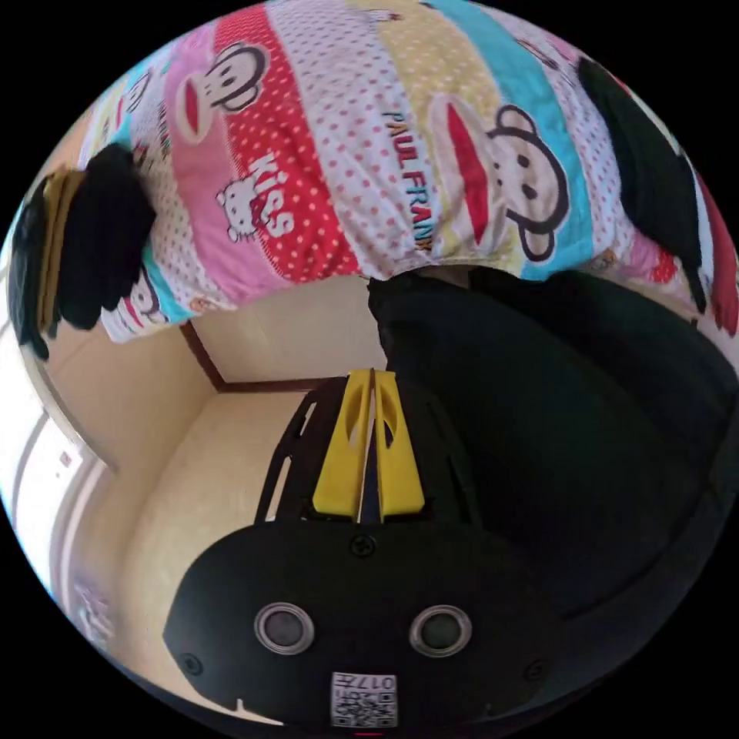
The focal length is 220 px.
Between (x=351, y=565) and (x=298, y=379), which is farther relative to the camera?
(x=298, y=379)

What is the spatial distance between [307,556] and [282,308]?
105.4 centimetres

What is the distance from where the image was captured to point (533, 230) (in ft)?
0.558

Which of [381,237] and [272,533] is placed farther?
[381,237]

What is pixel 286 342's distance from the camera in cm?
107.6

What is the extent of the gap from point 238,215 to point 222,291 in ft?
0.423

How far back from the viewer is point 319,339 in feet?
3.430

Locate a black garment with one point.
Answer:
[654,184]

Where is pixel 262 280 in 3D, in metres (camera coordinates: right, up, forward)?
(-0.156, 0.137, 0.269)

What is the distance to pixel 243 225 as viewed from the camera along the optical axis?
7.96 inches

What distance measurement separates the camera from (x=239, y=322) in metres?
1.016

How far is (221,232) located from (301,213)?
121mm

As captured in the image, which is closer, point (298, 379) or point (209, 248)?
point (209, 248)

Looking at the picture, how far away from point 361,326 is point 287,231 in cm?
76.8

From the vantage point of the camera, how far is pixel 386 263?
0.816 feet

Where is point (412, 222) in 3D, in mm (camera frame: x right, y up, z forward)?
(43, 164, 194)

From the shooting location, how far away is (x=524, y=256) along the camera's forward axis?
19.8 cm

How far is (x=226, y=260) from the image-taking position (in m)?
0.237
